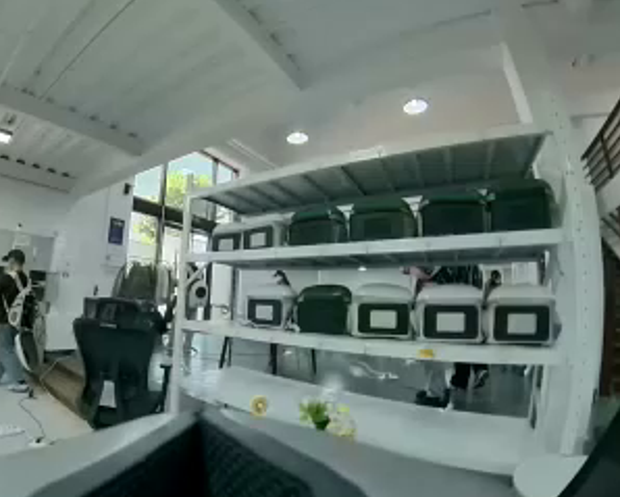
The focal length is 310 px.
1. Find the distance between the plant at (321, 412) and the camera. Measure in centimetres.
Approx. 107.0 cm
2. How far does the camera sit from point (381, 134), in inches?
Approx. 207.1 in
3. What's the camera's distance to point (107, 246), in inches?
Approx. 164.6 in
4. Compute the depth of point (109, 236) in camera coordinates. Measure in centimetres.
Approx. 424.1 cm
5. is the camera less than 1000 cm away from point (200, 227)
Yes
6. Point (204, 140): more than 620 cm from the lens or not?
No
